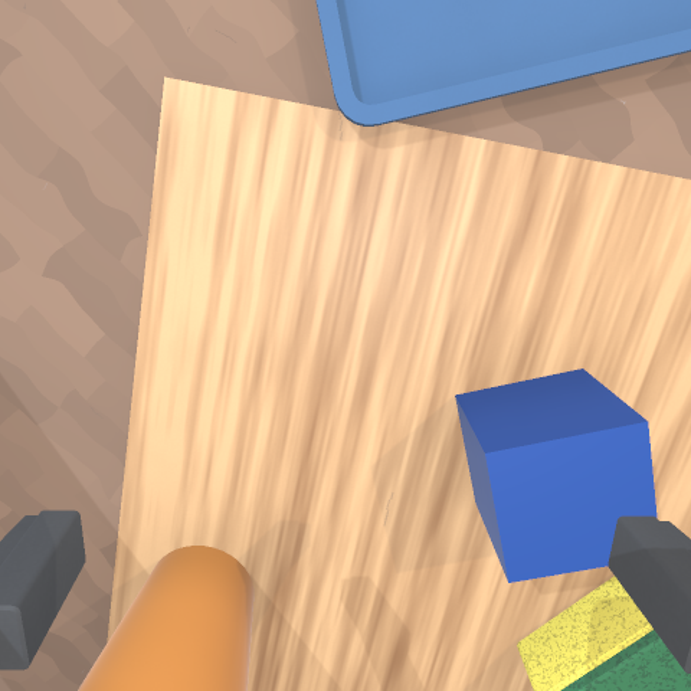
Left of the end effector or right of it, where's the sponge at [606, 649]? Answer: right
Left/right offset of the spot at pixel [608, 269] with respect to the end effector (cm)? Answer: right: 10.3 cm
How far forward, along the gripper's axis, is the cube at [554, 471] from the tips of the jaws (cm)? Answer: 6.3 cm
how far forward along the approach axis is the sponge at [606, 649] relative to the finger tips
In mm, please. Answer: 79 mm
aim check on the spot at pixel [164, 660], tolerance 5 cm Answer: no
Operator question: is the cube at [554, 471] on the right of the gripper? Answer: yes
